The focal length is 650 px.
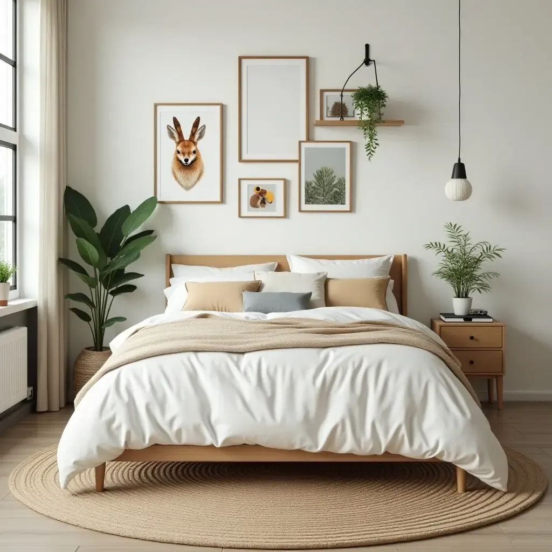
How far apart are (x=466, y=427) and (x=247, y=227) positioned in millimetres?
2693

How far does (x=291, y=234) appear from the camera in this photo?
510 cm

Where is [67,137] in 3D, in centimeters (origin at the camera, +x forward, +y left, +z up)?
(504, 162, 108)

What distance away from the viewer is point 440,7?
4.98 metres

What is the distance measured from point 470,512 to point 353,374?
2.52ft

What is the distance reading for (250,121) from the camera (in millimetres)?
5043

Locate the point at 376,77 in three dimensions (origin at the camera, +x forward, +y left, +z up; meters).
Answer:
(5.01, -0.78, 1.53)

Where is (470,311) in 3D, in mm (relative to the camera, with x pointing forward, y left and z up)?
(4855, -1453, -264)

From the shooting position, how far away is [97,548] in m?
2.51

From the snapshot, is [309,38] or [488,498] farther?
[309,38]

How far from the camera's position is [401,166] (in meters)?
5.07

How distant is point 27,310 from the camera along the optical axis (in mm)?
4621

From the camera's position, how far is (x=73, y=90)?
503cm

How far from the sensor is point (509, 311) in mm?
5082

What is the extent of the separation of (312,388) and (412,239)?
247 cm

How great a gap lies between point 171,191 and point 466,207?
2.30 meters

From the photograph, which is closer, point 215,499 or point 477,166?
point 215,499

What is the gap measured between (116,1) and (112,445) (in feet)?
11.8

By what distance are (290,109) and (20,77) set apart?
6.52ft

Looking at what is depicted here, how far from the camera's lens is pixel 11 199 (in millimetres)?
4621

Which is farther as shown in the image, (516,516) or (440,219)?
(440,219)
